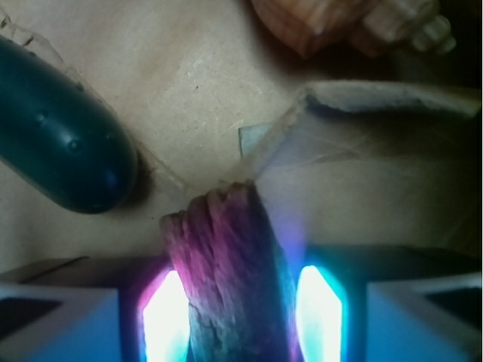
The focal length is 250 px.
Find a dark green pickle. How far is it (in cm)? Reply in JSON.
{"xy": [64, 136], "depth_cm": 3.9}
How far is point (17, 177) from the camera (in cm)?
6.1
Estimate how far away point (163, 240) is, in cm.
6.1
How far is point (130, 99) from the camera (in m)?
0.058
